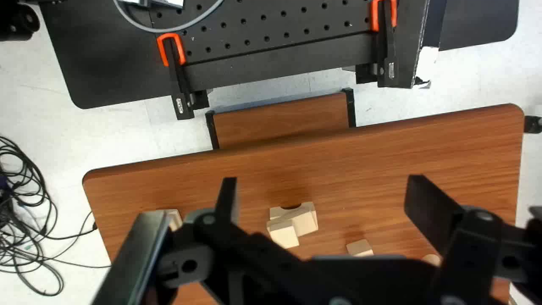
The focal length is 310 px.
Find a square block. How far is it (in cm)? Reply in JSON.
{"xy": [360, 248], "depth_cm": 44.9}
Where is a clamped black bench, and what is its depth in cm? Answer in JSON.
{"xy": [271, 55], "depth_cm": 41.1}
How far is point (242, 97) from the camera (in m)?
1.158
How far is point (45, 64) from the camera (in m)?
1.102
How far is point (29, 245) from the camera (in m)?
1.307
